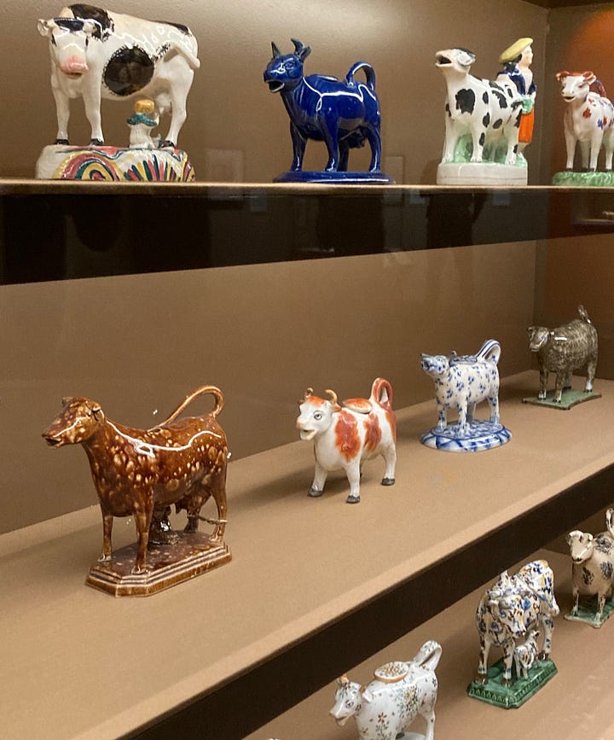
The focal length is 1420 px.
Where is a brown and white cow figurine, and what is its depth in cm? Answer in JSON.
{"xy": [150, 466], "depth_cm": 108.8}
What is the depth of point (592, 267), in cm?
173.8
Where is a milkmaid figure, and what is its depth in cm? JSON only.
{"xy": [523, 83], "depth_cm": 143.7}
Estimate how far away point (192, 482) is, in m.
1.120
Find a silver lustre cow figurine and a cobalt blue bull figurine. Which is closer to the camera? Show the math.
Silver lustre cow figurine: at (565, 352), depth: about 155.6 cm
Cobalt blue bull figurine: at (327, 113), depth: about 123.7 cm
Depths: 123.7 < 155.6
Answer: cobalt blue bull figurine
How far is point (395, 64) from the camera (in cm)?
146.2
